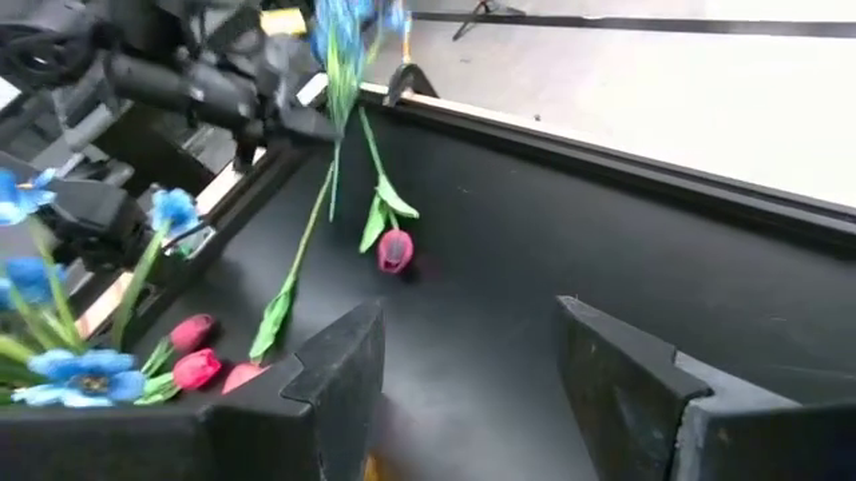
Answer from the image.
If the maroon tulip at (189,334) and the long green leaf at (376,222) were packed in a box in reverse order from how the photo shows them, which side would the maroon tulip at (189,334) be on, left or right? Right
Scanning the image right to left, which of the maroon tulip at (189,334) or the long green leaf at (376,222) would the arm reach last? The maroon tulip
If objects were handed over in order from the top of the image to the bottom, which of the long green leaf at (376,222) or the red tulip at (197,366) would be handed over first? The long green leaf
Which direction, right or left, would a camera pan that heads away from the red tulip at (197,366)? Right
